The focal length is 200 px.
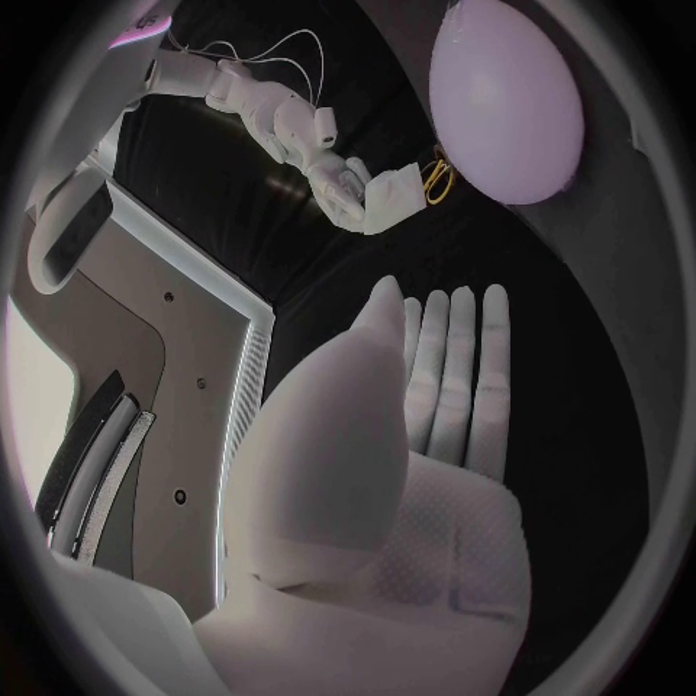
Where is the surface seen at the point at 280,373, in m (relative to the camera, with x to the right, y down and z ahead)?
(-0.517, 0.151, 1.421)

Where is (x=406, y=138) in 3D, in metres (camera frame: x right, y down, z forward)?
(0.313, -0.918, 0.815)

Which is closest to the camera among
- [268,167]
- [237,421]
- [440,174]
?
[440,174]

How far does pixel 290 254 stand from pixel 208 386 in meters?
1.00

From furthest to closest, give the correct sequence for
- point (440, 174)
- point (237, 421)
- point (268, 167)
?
point (237, 421) → point (268, 167) → point (440, 174)

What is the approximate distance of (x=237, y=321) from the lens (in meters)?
1.50

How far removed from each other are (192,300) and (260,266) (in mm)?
598

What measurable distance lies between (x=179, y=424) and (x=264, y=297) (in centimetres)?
115.4

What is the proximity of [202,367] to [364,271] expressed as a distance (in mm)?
1232

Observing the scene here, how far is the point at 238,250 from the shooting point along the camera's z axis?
136.0 centimetres

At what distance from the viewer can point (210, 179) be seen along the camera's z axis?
91.8 centimetres

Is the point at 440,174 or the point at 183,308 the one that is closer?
the point at 440,174

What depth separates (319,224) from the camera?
122.4 centimetres

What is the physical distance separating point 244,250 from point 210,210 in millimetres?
367

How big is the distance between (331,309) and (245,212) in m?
0.83

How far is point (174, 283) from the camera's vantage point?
110.5 cm

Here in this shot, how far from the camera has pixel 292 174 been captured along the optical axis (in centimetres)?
97.0

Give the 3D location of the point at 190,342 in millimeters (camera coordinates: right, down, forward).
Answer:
(-1144, -31, 1148)

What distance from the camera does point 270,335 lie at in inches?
68.14

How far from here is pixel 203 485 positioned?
3.226ft

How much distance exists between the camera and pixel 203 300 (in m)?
1.29

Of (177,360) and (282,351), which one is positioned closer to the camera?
(177,360)

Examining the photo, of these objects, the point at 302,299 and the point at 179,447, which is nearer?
the point at 179,447
